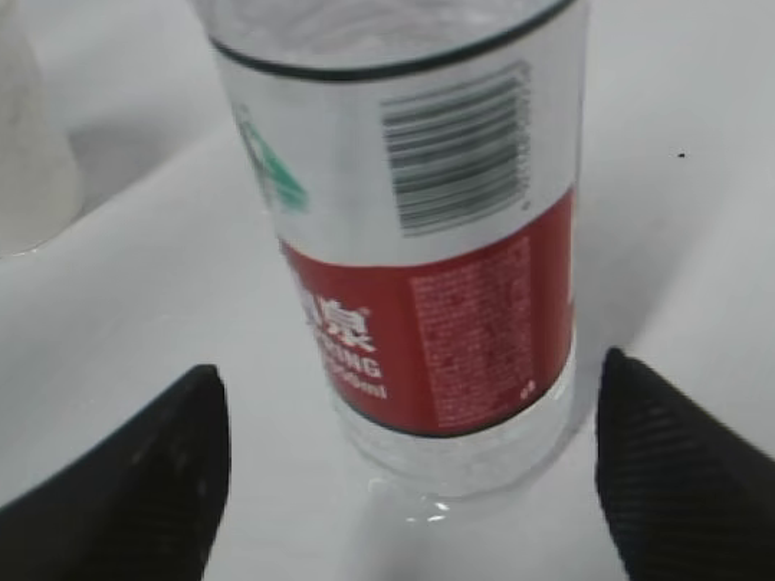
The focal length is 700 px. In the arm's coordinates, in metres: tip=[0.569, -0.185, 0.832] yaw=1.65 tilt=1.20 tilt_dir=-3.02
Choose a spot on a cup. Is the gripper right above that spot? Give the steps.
Cup: at (17, 176)
Spot straight below the gripper: (434, 543)
Offset right in the image ~ -0.142 m
Offset up in the image ~ 0.134 m
Image right, in the arm's axes = (cos(yaw), sin(yaw)) = (cos(1.65), sin(1.65)) = (-0.079, 0.997)
Image up, in the arm's axes = (-sin(yaw), cos(yaw)) = (-0.997, -0.079)
Move = offset right * image right + offset up * image up = -0.142 * (-0.079, 0.997) + 0.134 * (-0.997, -0.079) = (-0.122, -0.152) m
New position = tip + move = (0.569, -0.185) + (-0.122, -0.152) = (0.447, -0.337) m
Length of the move = sqrt((-0.122)**2 + (-0.152)**2) = 0.195 m
Lined up (within 0.02 m)? 0.195 >= 0.02, so no
